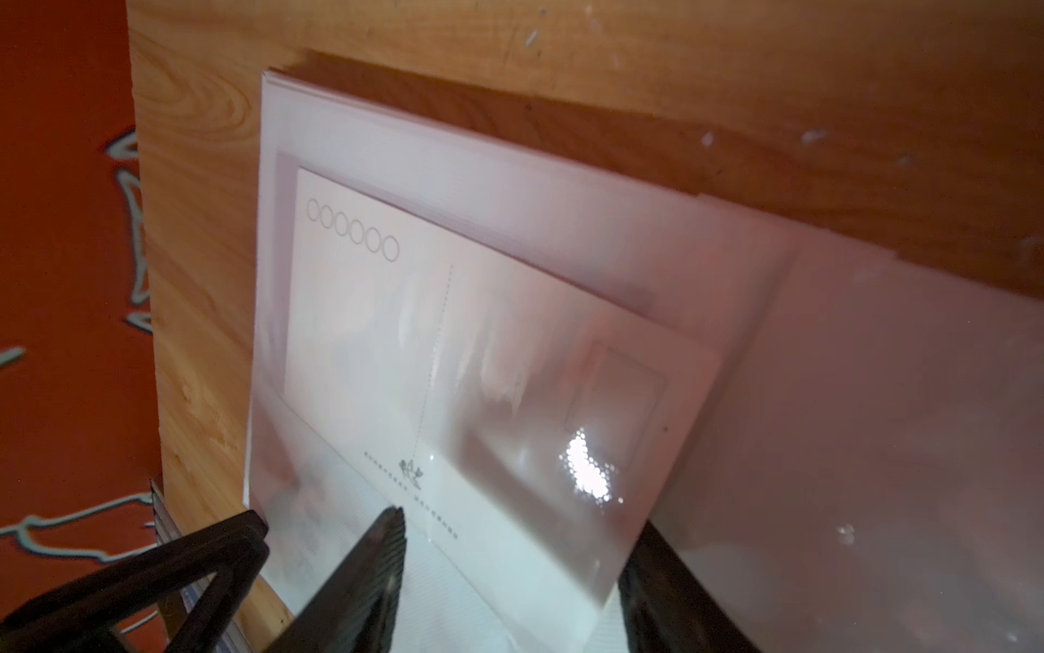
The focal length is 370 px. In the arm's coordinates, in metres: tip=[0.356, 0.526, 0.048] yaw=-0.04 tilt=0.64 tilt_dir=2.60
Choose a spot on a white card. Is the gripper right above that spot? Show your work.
White card: at (502, 398)
Spot straight below the gripper: (533, 505)
Error right in the image: about -0.010 m
Error up in the image: about 0.029 m
Image right, in the arm's axes = (cos(yaw), sin(yaw)) = (cos(-0.04), sin(-0.04)) = (0.999, -0.040)
Image up, in the arm's axes = (-sin(yaw), cos(yaw)) = (0.040, 0.999)
Move = error right * image right + error up * image up = -0.010 * (0.999, -0.040) + 0.029 * (0.040, 0.999) = (-0.009, 0.029) m
Target = tip + move = (0.356, 0.526) + (-0.009, 0.029) = (0.347, 0.555) m
Distance to move = sqrt((-0.009)^2 + 0.029^2) = 0.030 m
Lined up (within 0.02 m)? 0.030 >= 0.02, so no
